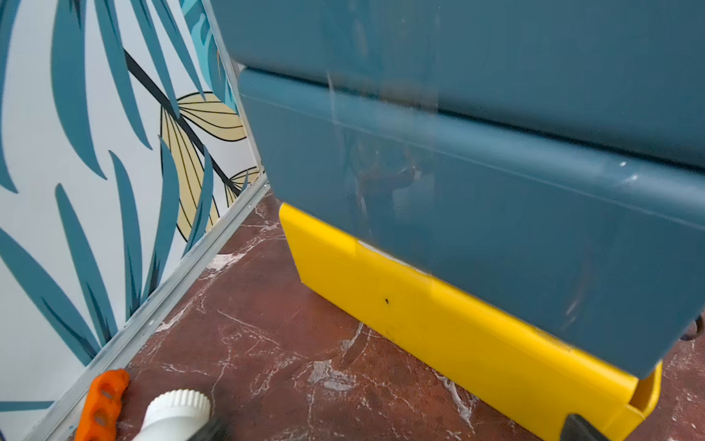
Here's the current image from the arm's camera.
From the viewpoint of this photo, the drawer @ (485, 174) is 104 mm away.
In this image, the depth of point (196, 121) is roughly 411 mm.
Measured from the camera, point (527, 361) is 132 mm away.
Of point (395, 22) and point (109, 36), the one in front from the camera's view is point (395, 22).
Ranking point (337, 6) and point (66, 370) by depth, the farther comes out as point (66, 370).
